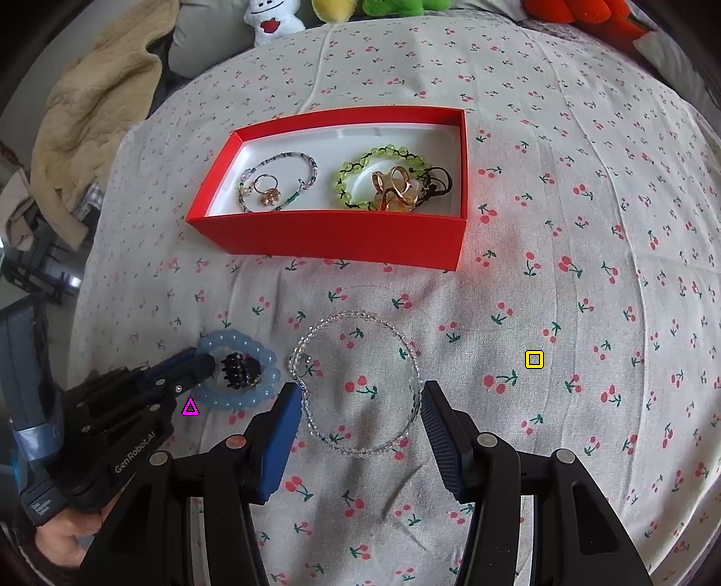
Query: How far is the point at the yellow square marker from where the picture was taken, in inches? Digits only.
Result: 5.2
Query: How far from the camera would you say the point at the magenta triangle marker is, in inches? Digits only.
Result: 6.9
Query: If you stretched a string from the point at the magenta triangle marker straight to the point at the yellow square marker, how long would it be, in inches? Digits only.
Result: 9.3
